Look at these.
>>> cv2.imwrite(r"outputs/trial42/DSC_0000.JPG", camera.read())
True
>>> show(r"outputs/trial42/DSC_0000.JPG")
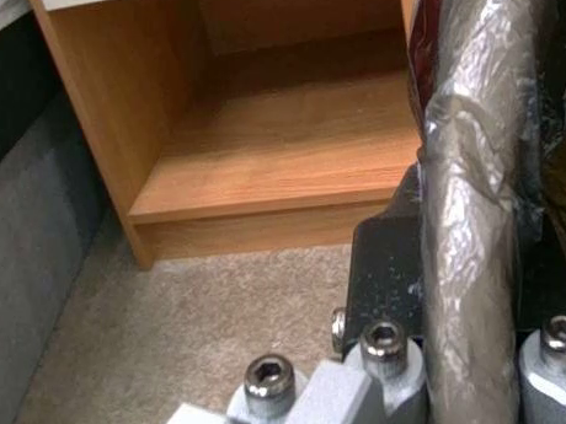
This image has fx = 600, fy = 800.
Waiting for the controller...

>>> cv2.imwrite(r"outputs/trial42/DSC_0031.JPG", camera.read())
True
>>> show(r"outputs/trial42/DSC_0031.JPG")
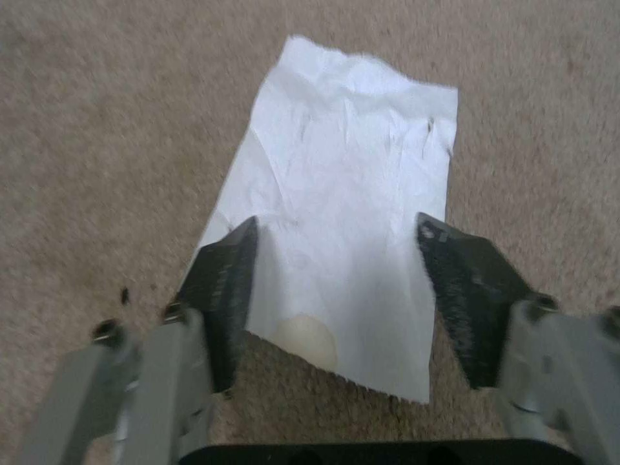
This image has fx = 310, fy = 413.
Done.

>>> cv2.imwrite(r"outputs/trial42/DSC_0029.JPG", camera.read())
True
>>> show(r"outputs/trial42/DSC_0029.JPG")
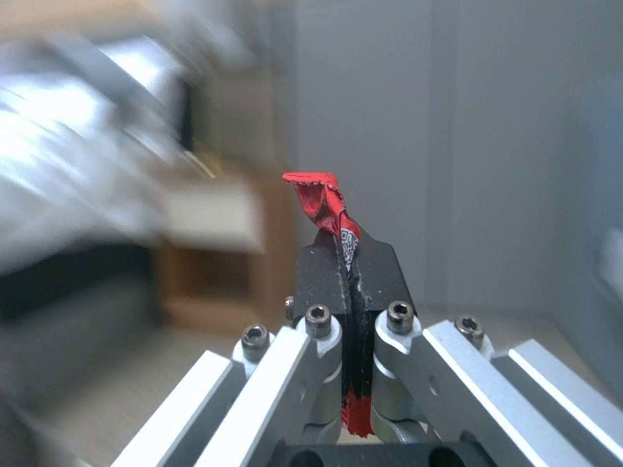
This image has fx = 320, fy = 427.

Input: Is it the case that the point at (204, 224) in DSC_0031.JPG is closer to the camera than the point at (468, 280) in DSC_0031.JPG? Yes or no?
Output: No
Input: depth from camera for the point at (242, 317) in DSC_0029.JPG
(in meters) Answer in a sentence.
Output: From where the picture was taken, the point at (242, 317) in DSC_0029.JPG is about 1.004 metres away.
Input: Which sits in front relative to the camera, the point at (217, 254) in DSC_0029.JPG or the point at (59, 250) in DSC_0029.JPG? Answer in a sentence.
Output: Out of the point at (217, 254) in DSC_0029.JPG and the point at (59, 250) in DSC_0029.JPG, closest to the camera is the point at (59, 250) in DSC_0029.JPG.
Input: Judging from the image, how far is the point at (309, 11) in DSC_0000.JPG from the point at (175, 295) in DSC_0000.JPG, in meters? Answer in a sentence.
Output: distance from the point at (309, 11) in DSC_0000.JPG to the point at (175, 295) in DSC_0000.JPG is roughly 0.365 metres
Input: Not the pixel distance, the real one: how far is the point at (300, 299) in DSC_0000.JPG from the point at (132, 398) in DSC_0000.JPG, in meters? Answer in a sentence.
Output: The distance of the point at (300, 299) in DSC_0000.JPG from the point at (132, 398) in DSC_0000.JPG is about 0.187 metres.
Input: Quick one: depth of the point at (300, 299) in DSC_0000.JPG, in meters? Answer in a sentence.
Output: The depth of the point at (300, 299) in DSC_0000.JPG is 0.685 metres.
